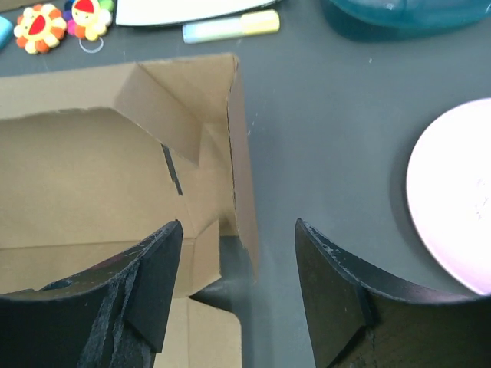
how far forward must the claw go to be level with the box @ 89,193
[mm] Return JSON.
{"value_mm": 88}
How far in front of the end effector tip, along its axis, is the flower toy @ 89,17, in mm? Return JSON.
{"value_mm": 325}
To center the gripper on the box @ 89,193, go left or right? Return JSON.
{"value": "left"}
